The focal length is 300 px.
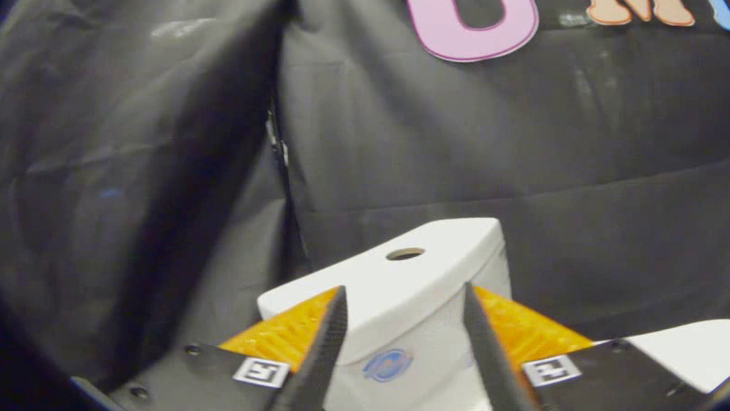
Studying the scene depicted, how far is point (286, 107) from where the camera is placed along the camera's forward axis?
2.094 ft

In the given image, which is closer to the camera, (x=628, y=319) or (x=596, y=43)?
(x=596, y=43)

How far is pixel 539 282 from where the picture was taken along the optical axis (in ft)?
1.66

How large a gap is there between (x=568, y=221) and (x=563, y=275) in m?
0.13

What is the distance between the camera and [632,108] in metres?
0.36

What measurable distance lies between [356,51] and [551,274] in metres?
0.67

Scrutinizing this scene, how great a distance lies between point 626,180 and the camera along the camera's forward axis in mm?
393

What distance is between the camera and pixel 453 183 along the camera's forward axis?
21.33 inches

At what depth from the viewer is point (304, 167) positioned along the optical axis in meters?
0.66

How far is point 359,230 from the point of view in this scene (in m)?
0.65

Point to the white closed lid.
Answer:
(703, 350)

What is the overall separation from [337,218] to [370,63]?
391 millimetres

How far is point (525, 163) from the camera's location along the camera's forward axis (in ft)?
1.54

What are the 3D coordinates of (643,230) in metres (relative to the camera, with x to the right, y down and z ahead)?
(0.524, 0.077, 0.389)

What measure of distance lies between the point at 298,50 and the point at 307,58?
0.04m

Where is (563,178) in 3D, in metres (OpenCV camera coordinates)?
(0.351, -0.047, 0.447)

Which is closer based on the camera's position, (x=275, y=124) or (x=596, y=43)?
(x=596, y=43)
